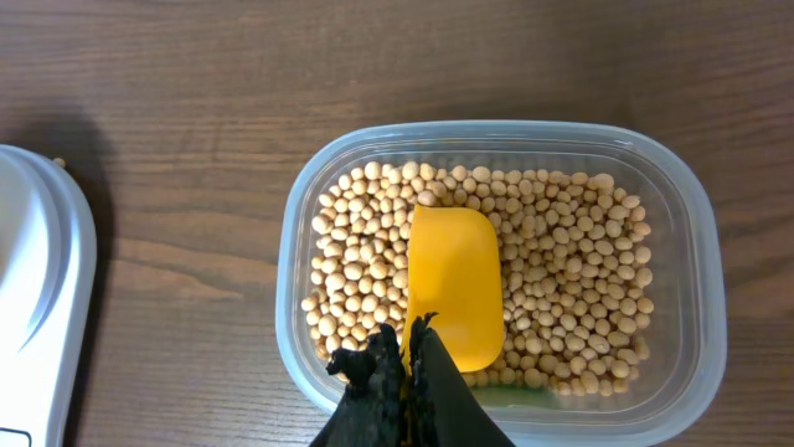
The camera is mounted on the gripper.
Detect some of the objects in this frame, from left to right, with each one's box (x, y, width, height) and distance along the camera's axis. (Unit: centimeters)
1. white plastic device: [0, 145, 97, 302], 22.1 cm
2. clear plastic container: [275, 120, 452, 326], 13.7 cm
3. beige bead: [311, 215, 21, 20], 17.0 cm
4. beige bead: [325, 334, 16, 19], 16.1 cm
5. beige bead: [325, 272, 21, 20], 16.7 cm
6. beige bead: [344, 263, 20, 18], 16.8 cm
7. beige bead: [417, 190, 20, 16], 17.4 cm
8. beige bead: [538, 355, 20, 20], 16.7 cm
9. beige bead: [553, 363, 18, 16], 16.2 cm
10. beige bead: [588, 334, 22, 20], 16.4 cm
11. beige bead: [607, 332, 23, 16], 16.2 cm
12. beige bead: [610, 360, 19, 19], 15.5 cm
13. beige bead: [618, 318, 18, 17], 16.1 cm
14. beige bead: [634, 313, 16, 16], 16.1 cm

